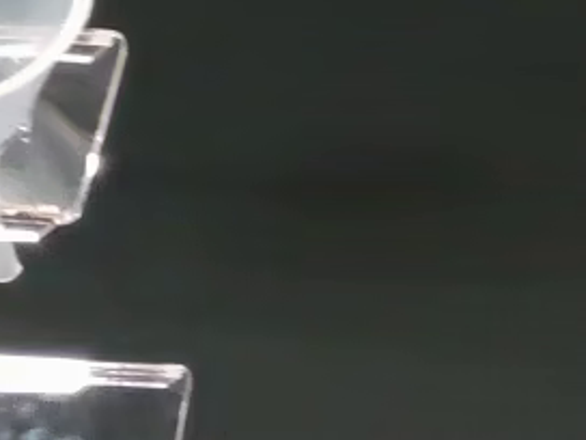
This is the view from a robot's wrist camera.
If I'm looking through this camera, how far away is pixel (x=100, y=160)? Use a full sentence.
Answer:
The camera's distance to pixel (x=100, y=160) comes out to 0.372 metres.
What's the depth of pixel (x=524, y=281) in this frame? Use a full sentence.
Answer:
Relative to the camera, pixel (x=524, y=281) sits at a depth of 0.571 metres.
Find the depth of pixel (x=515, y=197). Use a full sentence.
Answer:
The z-distance from the camera to pixel (x=515, y=197) is 0.607 metres.
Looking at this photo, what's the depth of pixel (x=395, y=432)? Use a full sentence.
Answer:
Looking through the camera, pixel (x=395, y=432) is about 0.520 metres away.
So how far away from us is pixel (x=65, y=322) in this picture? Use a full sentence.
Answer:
In this image, the depth of pixel (x=65, y=322) is roughly 0.566 metres.
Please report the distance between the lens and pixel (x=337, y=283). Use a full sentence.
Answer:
The camera sees pixel (x=337, y=283) at a depth of 0.574 metres.
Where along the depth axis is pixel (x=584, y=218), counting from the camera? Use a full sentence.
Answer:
Pixel (x=584, y=218) appears at a camera distance of 0.596 metres.
